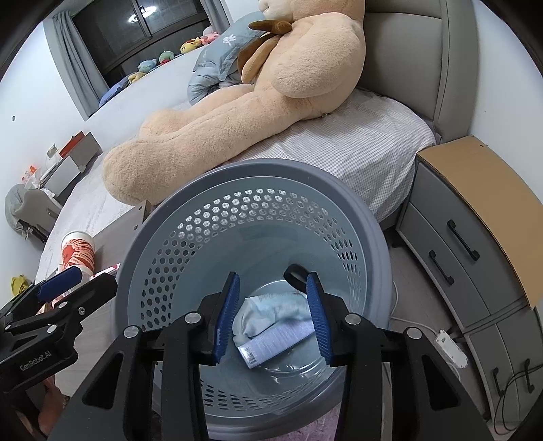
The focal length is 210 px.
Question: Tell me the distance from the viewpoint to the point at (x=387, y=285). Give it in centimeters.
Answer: It's 11.1 cm away.

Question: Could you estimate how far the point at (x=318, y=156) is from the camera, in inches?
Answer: Estimated at 17.0 in.

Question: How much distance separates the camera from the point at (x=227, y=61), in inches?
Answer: Roughly 26.7 in.

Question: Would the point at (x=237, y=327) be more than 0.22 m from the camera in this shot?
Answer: Yes.

